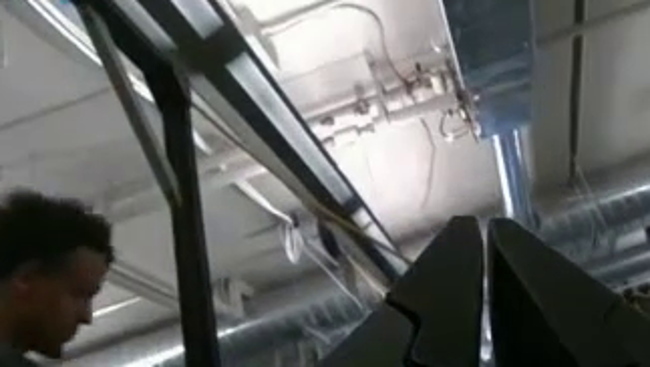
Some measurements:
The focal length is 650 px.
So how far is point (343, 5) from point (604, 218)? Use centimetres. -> 245.0 cm
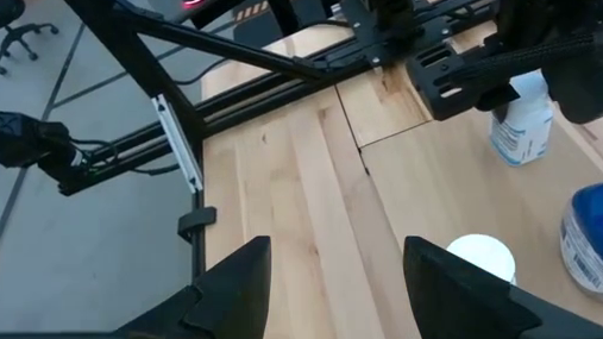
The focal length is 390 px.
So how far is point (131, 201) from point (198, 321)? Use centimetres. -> 212.0 cm
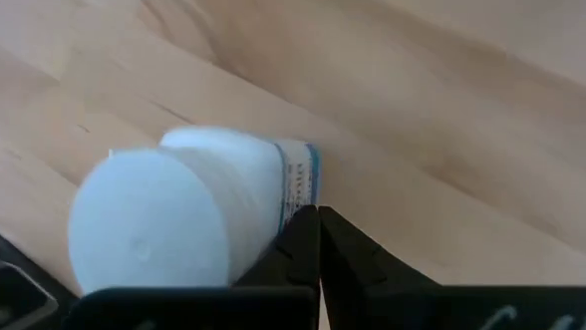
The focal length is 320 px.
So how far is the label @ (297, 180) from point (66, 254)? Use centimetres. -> 15.0 cm
